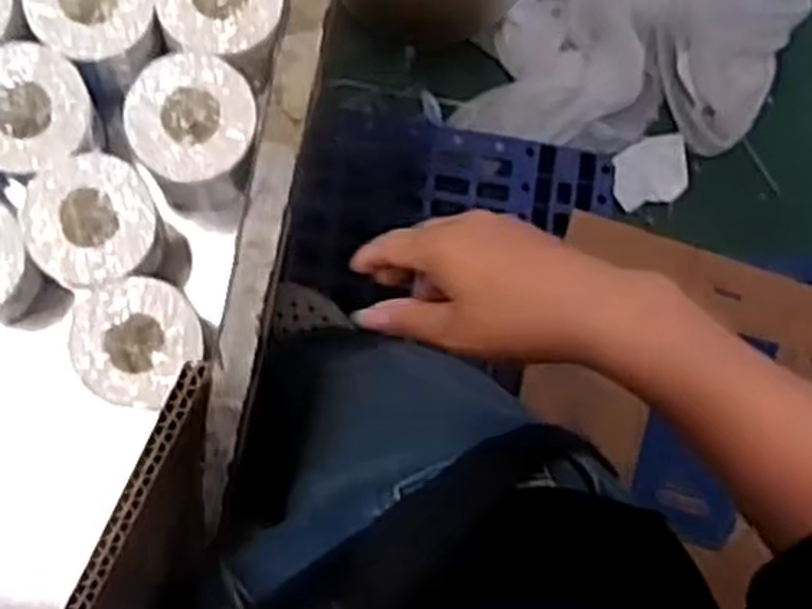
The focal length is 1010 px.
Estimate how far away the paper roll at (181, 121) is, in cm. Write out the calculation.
Opposite edges: (191, 52), (191, 211)
Physical size ≈ 12.4 cm
Apparent size = 211 − 52 = 159 px
Distance = focal length × physical size / apparent size = 1010 × 12.4 / 159 = 78.8 cm
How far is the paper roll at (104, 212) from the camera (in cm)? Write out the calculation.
Opposite edges: (23, 237), (155, 204)
Physical size ≈ 10.4 cm
Apparent size = √((155 − 23)² + (237 − 204)²) = 136 px
Distance = focal length × physical size / apparent size = 1010 × 10.4 / 136 = 77.2 cm
